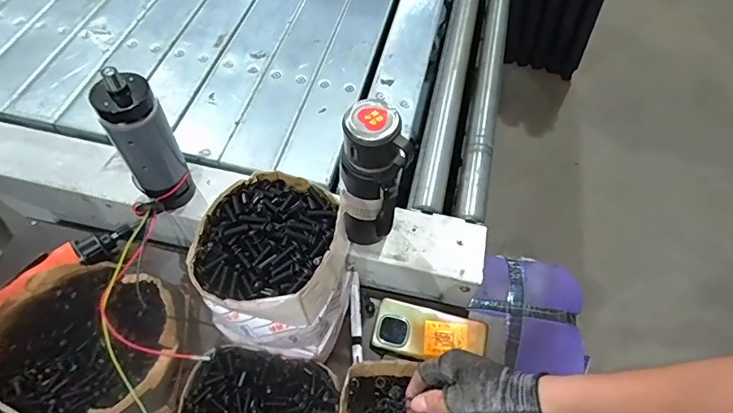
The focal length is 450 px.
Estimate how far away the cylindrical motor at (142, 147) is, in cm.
62.5
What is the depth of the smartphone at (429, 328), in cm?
67.6
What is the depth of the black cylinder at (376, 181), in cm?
57.8
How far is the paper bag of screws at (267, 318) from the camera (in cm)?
56.1
